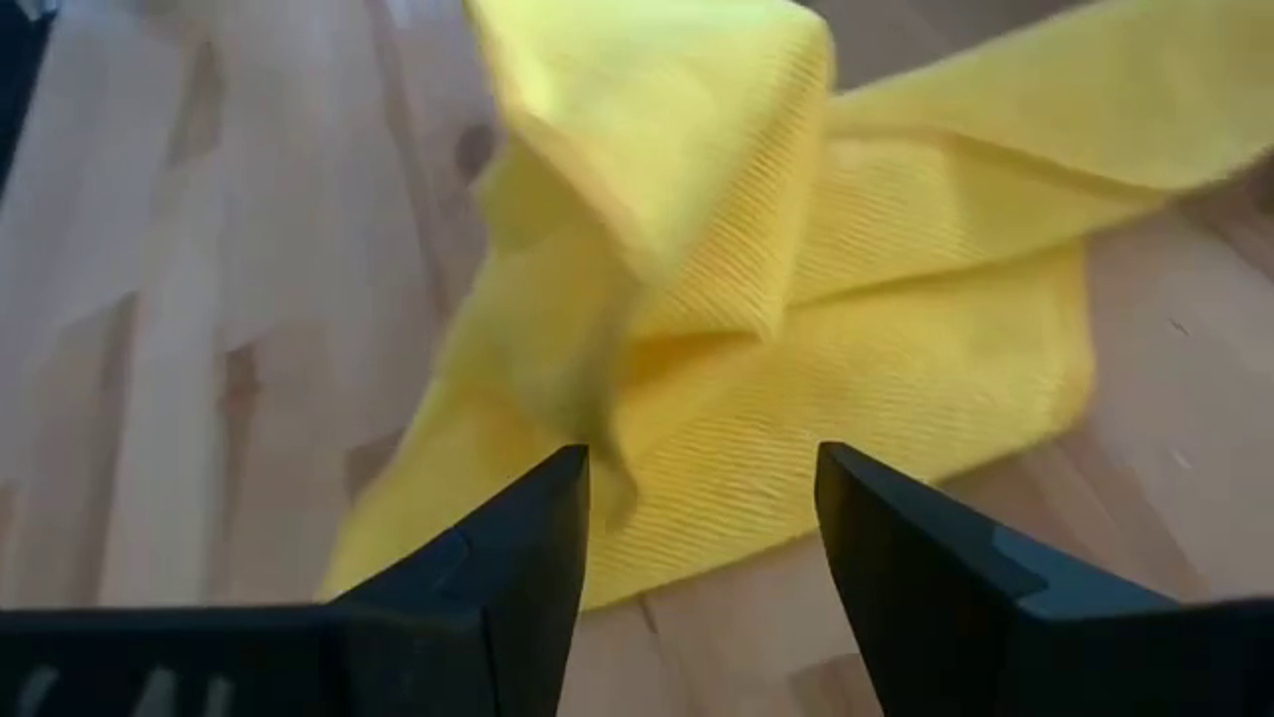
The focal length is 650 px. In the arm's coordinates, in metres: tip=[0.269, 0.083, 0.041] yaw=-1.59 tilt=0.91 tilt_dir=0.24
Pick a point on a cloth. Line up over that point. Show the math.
Cloth: pixel (799, 341)
Going straight down, the gripper lands at: (753, 538)
Gap right in the picture ~ 0.016 m
Gap up in the picture ~ 0.047 m
Picture right, in the arm's axes = (cos(yaw), sin(yaw)) = (cos(-1.59), sin(-1.59)) = (-0.019, -1.000)
Picture up, in the arm's axes = (-sin(yaw), cos(yaw)) = (1.000, -0.019)
Move = gap right * picture right + gap up * picture up = 0.016 * (-0.019, -1.000) + 0.047 * (1.000, -0.019) = (0.047, -0.017) m
Target = tip + move = (0.269, 0.083) + (0.047, -0.017) = (0.316, 0.066) m
Distance to move = sqrt(0.047**2 + (-0.017)**2) = 0.050 m
Lined up before moving (within 0.02 m)? 0.050 >= 0.02, so no
